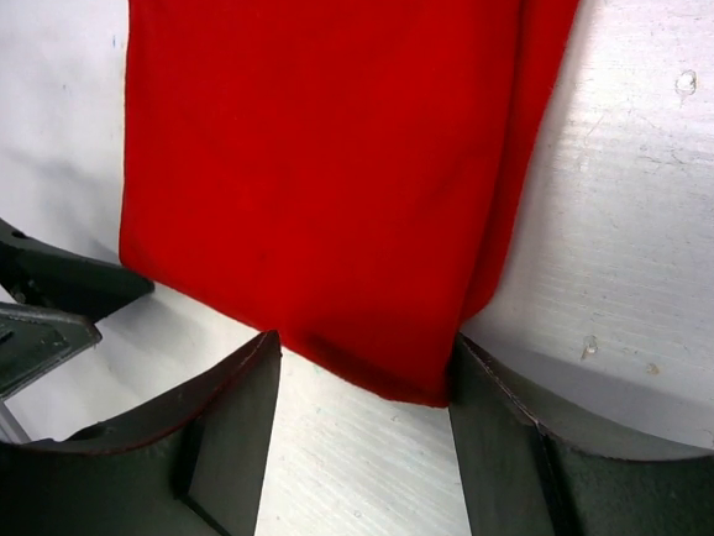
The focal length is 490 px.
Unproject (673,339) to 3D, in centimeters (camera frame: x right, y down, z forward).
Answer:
(7.5, 1.7, 11.2)

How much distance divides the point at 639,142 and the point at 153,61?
21.0 cm

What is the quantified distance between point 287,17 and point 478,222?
0.103 metres

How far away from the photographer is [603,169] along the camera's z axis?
0.119 metres

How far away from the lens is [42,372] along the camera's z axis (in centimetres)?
22.2

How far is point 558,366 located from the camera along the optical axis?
5.13 inches

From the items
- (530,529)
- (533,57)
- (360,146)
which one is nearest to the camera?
(530,529)

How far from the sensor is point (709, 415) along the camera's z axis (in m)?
0.109

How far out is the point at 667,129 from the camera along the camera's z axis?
110 mm

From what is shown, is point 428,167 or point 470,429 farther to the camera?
point 428,167

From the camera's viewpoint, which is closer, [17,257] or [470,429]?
[470,429]

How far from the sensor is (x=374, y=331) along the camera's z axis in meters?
0.152

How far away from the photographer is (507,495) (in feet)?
0.273

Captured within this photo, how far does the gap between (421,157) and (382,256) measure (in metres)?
0.031

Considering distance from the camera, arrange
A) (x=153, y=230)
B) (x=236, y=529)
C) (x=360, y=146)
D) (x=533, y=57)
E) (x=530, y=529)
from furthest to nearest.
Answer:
(x=153, y=230), (x=360, y=146), (x=533, y=57), (x=236, y=529), (x=530, y=529)

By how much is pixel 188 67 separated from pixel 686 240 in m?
0.198

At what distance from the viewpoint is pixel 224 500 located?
91mm

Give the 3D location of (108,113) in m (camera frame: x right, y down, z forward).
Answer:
(-0.146, -0.091, 0.289)

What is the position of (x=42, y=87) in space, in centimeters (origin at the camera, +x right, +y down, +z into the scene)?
(-22.5, -13.0, 35.3)

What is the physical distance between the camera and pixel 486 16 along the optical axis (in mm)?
122

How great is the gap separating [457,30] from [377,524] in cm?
16.9

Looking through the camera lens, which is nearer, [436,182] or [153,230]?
[436,182]

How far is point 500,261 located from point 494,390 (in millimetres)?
49
